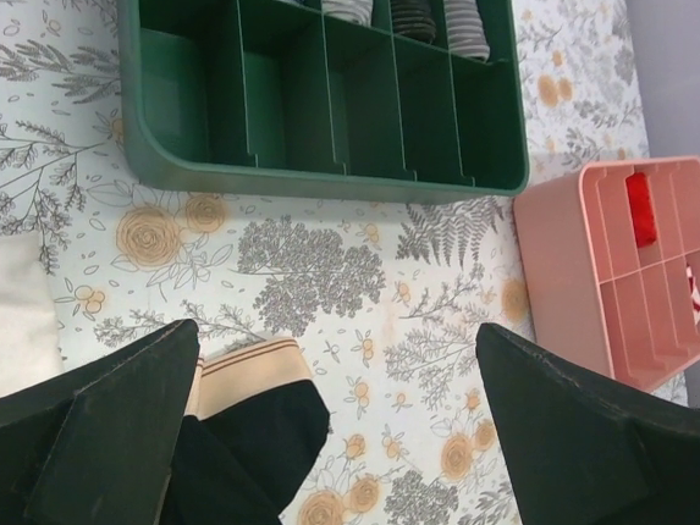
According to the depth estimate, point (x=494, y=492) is 45.8 cm from the camera.
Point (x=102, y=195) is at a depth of 29.0 cm.
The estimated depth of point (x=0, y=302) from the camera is 23.7 cm.
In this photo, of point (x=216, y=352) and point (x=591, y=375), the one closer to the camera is point (x=591, y=375).
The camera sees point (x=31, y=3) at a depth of 27.9 cm.
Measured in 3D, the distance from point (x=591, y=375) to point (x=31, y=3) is 34.7 cm.
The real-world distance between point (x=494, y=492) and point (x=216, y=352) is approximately 31.3 cm.
